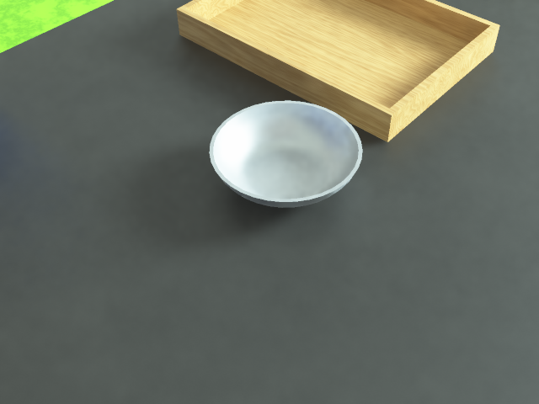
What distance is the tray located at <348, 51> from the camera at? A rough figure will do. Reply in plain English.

From the lens, the tray located at <348, 51> is about 67 cm away.

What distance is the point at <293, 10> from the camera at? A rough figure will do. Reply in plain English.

From the lens, the point at <293, 10> is about 73 cm away.

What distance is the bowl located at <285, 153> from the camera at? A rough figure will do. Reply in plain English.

From the lens, the bowl located at <285, 153> is about 57 cm away.

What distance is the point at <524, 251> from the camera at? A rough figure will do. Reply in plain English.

From the lens, the point at <524, 251> is about 50 cm away.

